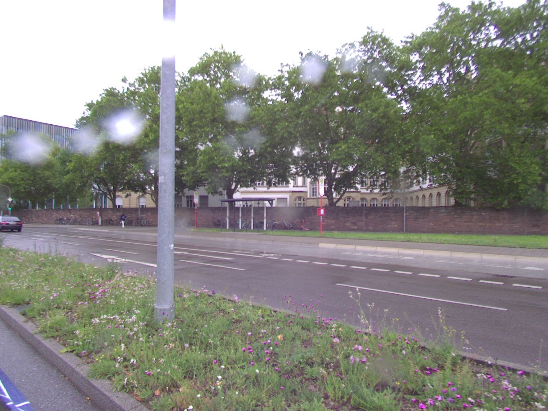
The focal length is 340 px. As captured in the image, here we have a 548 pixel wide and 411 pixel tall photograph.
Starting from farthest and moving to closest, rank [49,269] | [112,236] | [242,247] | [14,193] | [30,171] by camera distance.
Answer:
[30,171], [14,193], [112,236], [242,247], [49,269]

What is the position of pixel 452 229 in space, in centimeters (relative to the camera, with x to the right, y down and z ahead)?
(1554, 206, 3016)

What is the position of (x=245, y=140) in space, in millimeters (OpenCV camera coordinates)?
(-2552, -5682, 30626)

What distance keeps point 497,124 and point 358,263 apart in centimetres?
1846

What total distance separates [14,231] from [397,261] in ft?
115

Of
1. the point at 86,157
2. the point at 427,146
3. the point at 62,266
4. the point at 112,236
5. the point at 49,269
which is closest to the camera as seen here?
the point at 49,269

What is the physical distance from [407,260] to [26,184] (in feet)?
202

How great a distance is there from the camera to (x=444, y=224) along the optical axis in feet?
99.4

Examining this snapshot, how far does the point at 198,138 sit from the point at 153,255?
1940 cm

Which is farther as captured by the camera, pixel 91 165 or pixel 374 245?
pixel 91 165

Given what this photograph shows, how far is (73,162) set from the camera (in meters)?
36.0

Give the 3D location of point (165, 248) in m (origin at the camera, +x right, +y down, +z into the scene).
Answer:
(-5.56, 2.12, 17.34)

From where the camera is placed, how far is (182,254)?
1415 cm

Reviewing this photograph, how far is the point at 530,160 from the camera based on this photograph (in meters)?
26.3

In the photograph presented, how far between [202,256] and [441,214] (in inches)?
962

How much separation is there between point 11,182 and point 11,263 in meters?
55.2

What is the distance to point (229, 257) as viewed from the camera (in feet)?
42.6

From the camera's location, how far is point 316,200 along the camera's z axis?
2417 inches

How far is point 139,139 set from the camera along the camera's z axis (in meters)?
32.6

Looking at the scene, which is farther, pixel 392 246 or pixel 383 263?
pixel 392 246

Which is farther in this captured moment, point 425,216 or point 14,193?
point 14,193

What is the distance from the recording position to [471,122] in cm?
2543

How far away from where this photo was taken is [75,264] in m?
8.56
